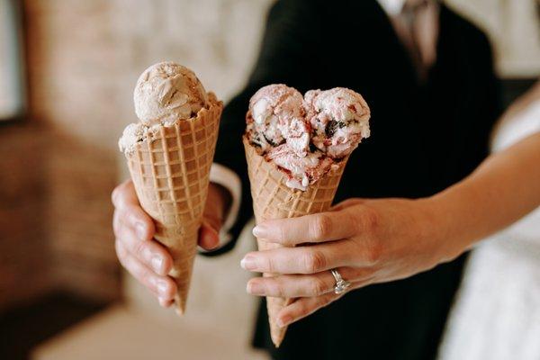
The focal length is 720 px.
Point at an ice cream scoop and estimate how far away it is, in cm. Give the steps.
Location: (168, 94)
Edges: (133, 99), (203, 88)
Size in pixels = sqrt((203 - 133)^2 + (99 - 88)^2) = 71 px
Real size: about 5.4 cm
Distance from the camera = focal length * real size / size in pixels = 720 * 5.4 / 71 = 54.8 cm
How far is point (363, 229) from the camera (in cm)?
56.3
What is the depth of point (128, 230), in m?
0.620
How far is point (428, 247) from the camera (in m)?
0.610
